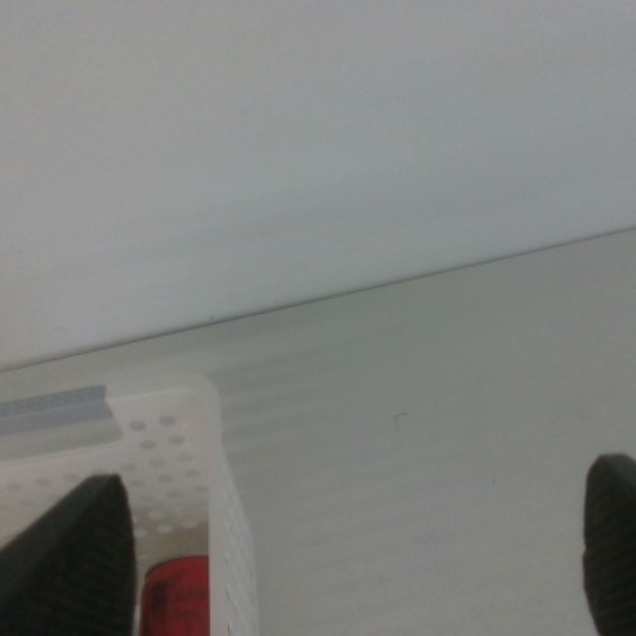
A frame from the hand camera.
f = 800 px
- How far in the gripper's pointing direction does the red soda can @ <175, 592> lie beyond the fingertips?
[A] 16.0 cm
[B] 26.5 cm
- B
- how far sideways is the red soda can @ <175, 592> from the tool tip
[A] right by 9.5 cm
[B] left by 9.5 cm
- B
